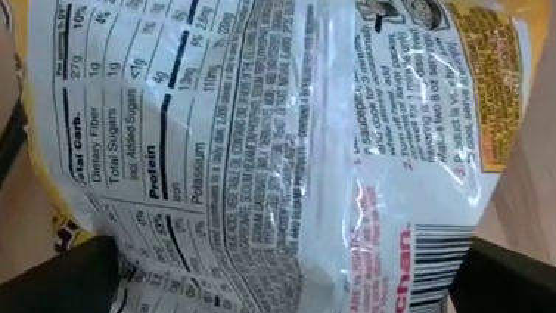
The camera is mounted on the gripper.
Question: For this photo, is the yellow noodle packet at column 278, row 152 or the surface at column 499, row 204 closer to the camera?
Answer: the yellow noodle packet at column 278, row 152

Question: Please report the distance between the lens and the surface at column 401, row 172. Answer in cm. Round it. Spell it out.
Answer: seven centimetres

Question: What distance separates the surface at column 303, row 185 from the camera, in cm? Round it. Spell it out.
Answer: seven centimetres

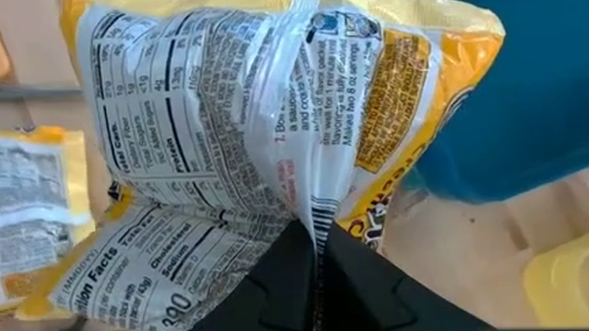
Question: For this photo, is the yellow snack bag at column 281, row 146 or the surface at column 541, row 198 closer to the camera?
Answer: the yellow snack bag at column 281, row 146

Question: Please report the distance between the lens and the surface at column 571, row 188. Answer in cm. Round it. Spell it out.
Answer: twenty-nine centimetres

Question: What distance separates the surface at column 340, row 55 from the camera, in cm? Round it. Spell it out.
Answer: nine centimetres

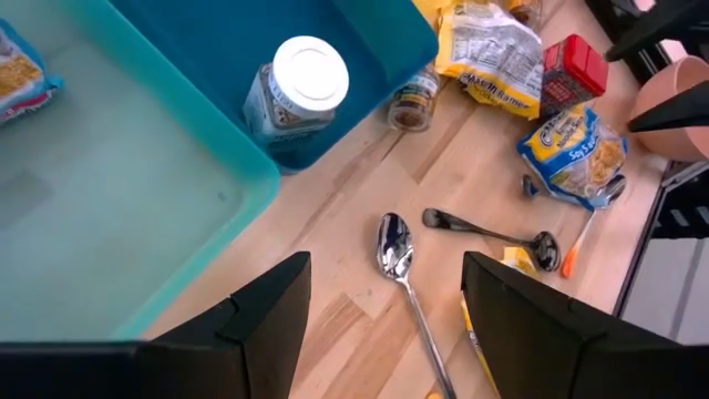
Question: For this photo, is the white-lidded jar at column 296, row 94 or the pale green tray at column 111, row 222 closer to the camera?
Answer: the white-lidded jar

Question: Please report the distance between the lens and the surface at column 558, row 193. Answer in cm. Round it. Spell it out.
Answer: forty-two centimetres

Question: What distance separates the surface at column 201, row 206 from the camera, in cm? Round it. Spell it out.
Answer: twenty-seven centimetres

